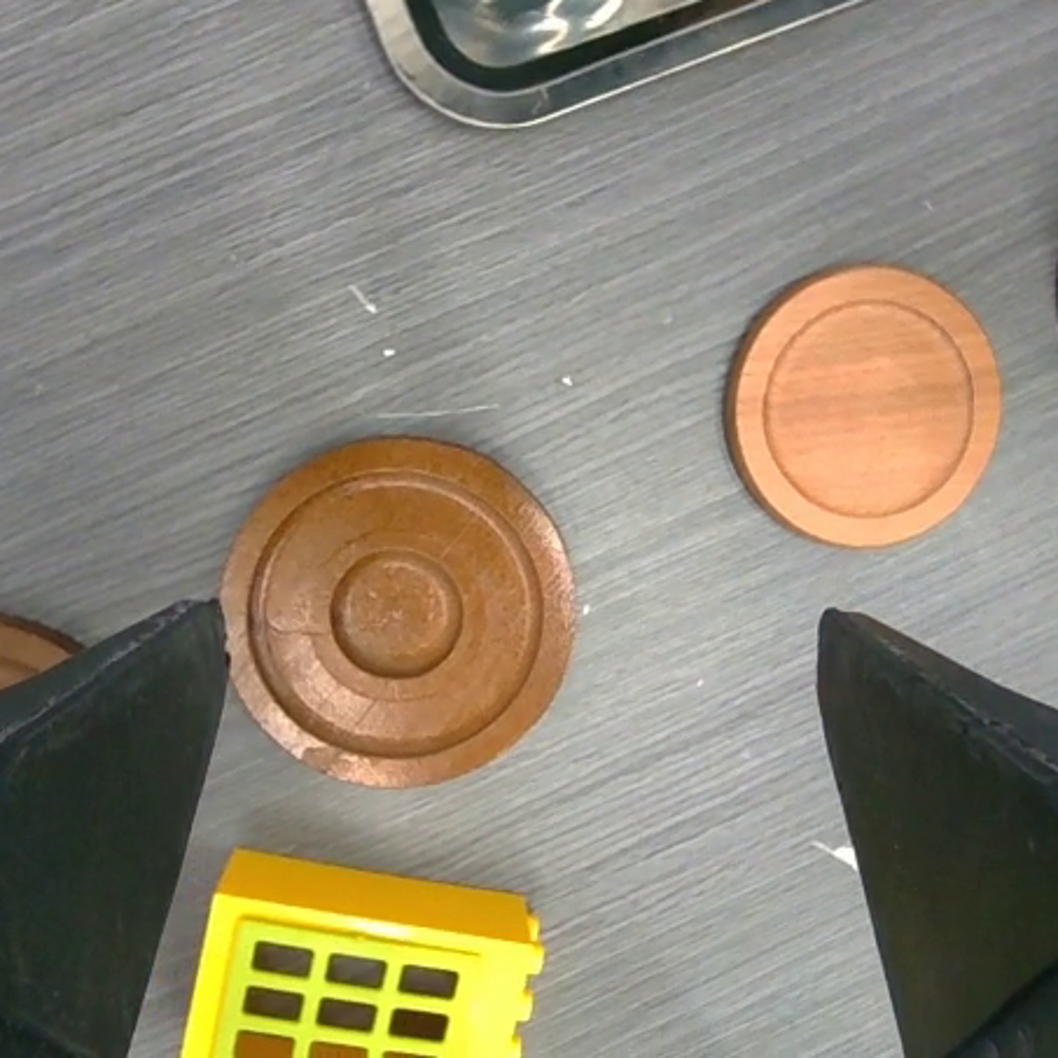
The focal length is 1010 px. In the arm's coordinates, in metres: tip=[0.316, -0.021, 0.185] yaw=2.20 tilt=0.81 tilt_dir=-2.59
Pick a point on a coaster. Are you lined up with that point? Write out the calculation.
Coaster: pixel (400, 592)
Spot straight below the gripper: (483, 527)
Gap right in the picture ≈ -0.026 m
Gap up in the picture ≈ -0.020 m
Picture right, in the arm's axes = (cos(yaw), sin(yaw)) = (cos(2.20), sin(2.20)) = (-0.589, 0.808)
Picture up, in the arm's axes = (-sin(yaw), cos(yaw)) = (-0.808, -0.589)
Move = gap right × picture right + gap up × picture up = -0.026 × (-0.589, 0.808) + (-0.020) × (-0.808, -0.589) = (0.031, -0.009) m
Goal = tip + move = (0.316, -0.021) + (0.031, -0.009) = (0.347, -0.030) m
Distance to move = √(0.031² + (-0.009)²) = 0.032 m
Lined up (within 0.02 m)? 0.032 ≥ 0.02, so no
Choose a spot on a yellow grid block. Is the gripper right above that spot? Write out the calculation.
Yellow grid block: pixel (365, 965)
Spot straight below the gripper: (483, 527)
Gap right in the picture ≈ -0.036 m
Gap up in the picture ≈ -0.130 m
Picture right, in the arm's axes = (cos(yaw), sin(yaw)) = (cos(2.20), sin(2.20)) = (-0.589, 0.808)
Picture up, in the arm's axes = (-sin(yaw), cos(yaw)) = (-0.808, -0.589)
Move = gap right × picture right + gap up × picture up = -0.036 × (-0.589, 0.808) + (-0.130) × (-0.808, -0.589) = (0.126, 0.047) m
Goal = tip + move = (0.316, -0.021) + (0.126, 0.047) = (0.442, 0.026) m
Distance to move = √(0.126² + 0.047²) = 0.134 m
Lined up (within 0.02 m)? 0.134 ≥ 0.02, so no
